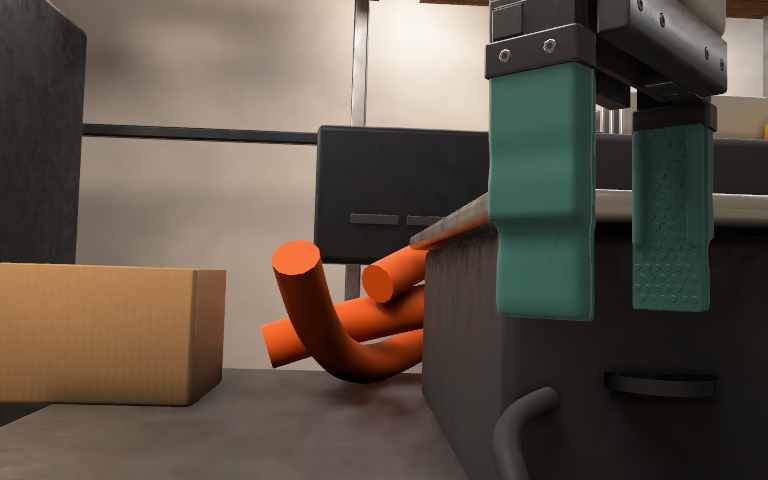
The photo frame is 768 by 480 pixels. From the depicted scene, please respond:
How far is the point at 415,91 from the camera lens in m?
2.786

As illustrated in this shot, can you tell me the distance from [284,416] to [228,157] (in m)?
1.990

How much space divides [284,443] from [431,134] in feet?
3.794

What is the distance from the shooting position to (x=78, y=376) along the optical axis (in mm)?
918

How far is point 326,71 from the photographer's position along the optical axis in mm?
2775

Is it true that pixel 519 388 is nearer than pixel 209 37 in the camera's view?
Yes

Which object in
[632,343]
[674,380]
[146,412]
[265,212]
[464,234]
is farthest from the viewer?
[265,212]

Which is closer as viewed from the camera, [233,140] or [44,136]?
[44,136]

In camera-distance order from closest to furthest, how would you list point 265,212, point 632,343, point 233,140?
point 632,343
point 233,140
point 265,212

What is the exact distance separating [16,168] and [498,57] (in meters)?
1.546

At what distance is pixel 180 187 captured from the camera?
8.963 ft

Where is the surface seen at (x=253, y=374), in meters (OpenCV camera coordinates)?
(-0.226, 0.233, 1.230)

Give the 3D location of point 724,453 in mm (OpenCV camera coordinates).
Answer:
(237, 148, 495)

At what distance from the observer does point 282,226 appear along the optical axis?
2.742m

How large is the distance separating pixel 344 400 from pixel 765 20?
2190mm

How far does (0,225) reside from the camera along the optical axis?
1.462 metres

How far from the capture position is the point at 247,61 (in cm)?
276.4

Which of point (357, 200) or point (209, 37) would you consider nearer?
point (357, 200)

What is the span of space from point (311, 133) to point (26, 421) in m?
1.653

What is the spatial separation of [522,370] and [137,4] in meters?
2.690

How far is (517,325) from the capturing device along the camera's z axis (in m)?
0.493

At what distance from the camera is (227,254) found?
2.728 meters

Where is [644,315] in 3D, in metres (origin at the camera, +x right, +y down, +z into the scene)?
(0.182, 0.053, 0.497)
